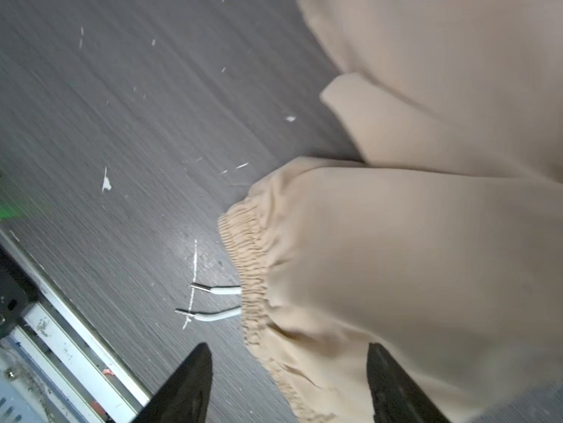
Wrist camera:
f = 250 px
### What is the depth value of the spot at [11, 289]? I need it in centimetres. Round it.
24 centimetres.

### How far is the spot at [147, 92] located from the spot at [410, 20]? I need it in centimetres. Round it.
24 centimetres.

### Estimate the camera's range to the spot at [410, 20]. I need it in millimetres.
210 millimetres.

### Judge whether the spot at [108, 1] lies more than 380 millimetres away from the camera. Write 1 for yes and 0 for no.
0

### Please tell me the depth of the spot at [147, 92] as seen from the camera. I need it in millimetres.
234 millimetres.

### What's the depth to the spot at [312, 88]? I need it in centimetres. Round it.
22 centimetres.

